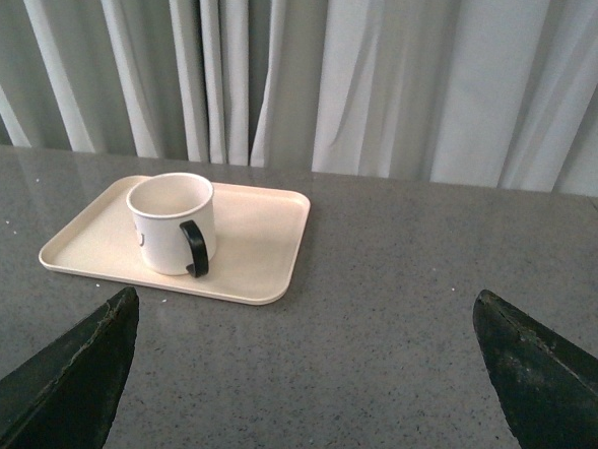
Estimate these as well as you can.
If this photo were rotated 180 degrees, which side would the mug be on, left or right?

Right

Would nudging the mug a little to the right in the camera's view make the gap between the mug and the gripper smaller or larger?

Smaller

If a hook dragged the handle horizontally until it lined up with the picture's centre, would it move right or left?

Right

